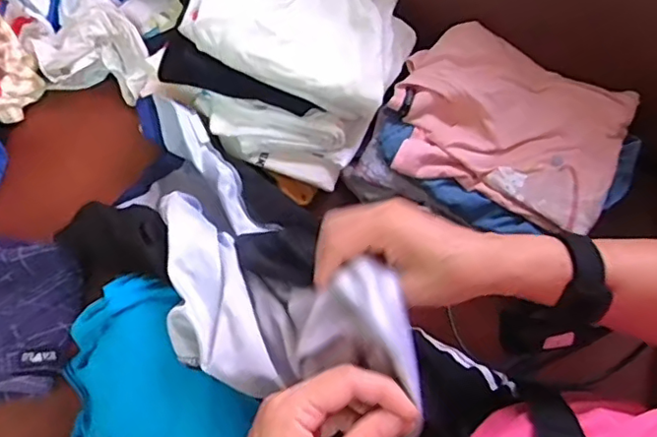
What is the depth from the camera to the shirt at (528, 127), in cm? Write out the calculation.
Edges: (397, 84), (617, 168)
Actual span parallel to the image plane ≈ 24.4 cm
Span in pixels = sqrt((617 - 397)^2 + (168 - 84)^2) = 235 px
Focal length ≈ 570 px
Distance from the camera = focal length * actual span / span in pixels = 570 * 24.4 / 235 = 59.2 cm
